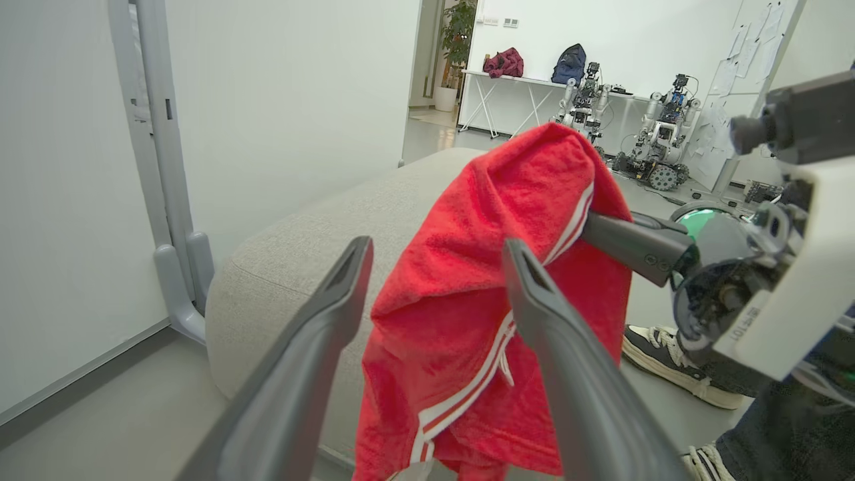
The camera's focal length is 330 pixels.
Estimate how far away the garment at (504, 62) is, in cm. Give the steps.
Real span ≈ 42.8 cm
Opposite edges: (484, 63), (523, 62)
Span in the image = √((523 − 484)² + (63 − 62)²) = 39 px
Distance = focal length × real span / span in the image = 330 × 42.8 / 39 = 362.2 cm
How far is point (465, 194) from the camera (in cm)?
14.8
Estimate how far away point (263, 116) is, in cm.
73.9
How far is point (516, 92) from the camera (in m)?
3.92
